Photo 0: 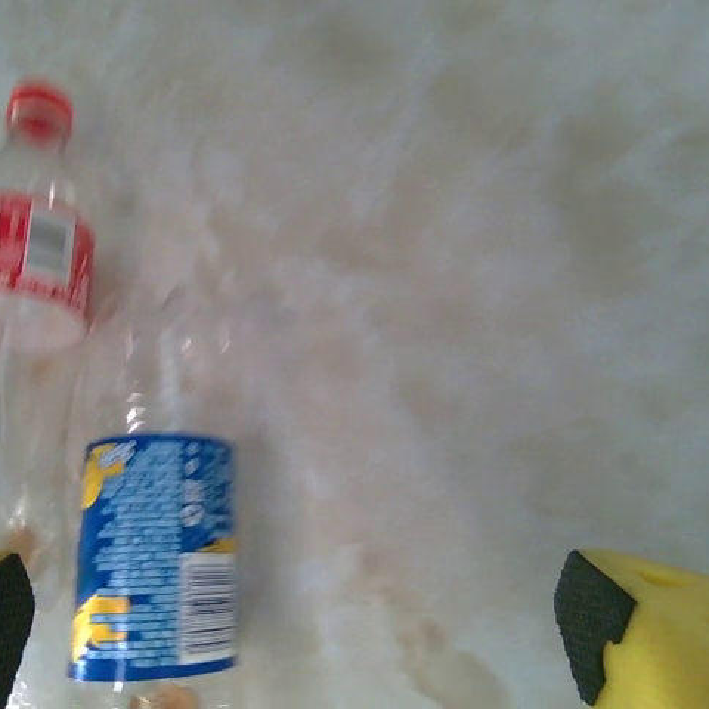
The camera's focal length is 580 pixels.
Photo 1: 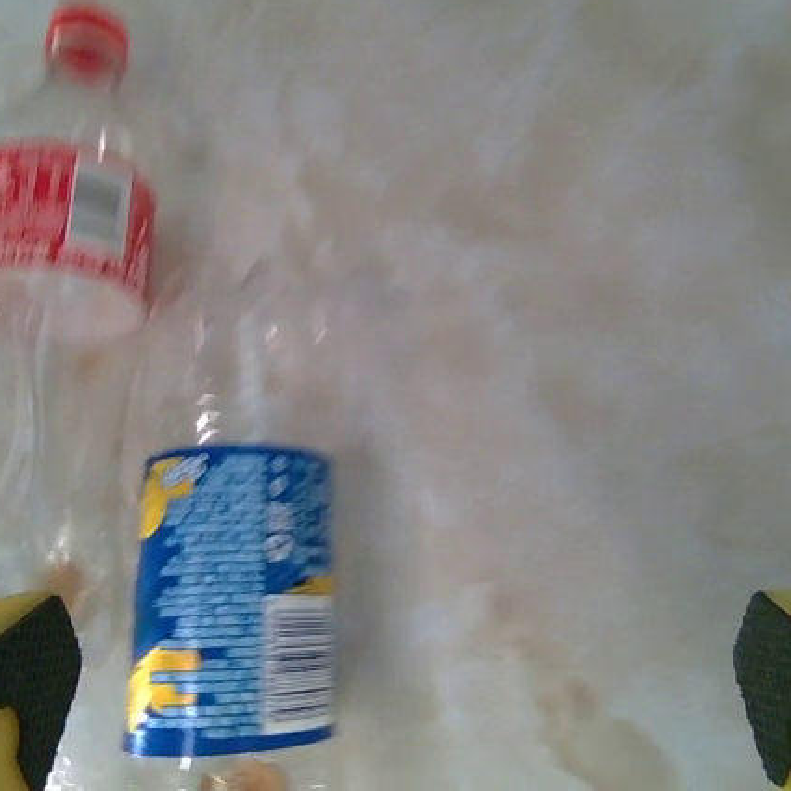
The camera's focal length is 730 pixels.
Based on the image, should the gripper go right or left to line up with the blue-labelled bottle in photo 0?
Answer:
Left.
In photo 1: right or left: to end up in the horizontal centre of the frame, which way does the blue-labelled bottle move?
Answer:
Right.
